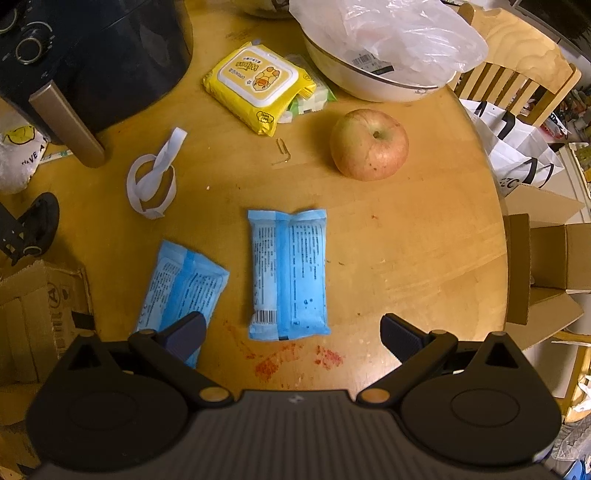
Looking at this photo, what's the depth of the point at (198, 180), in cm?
28.0
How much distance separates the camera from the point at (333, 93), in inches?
12.1
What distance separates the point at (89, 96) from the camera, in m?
0.212
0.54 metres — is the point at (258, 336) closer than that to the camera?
yes
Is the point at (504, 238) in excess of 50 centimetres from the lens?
no
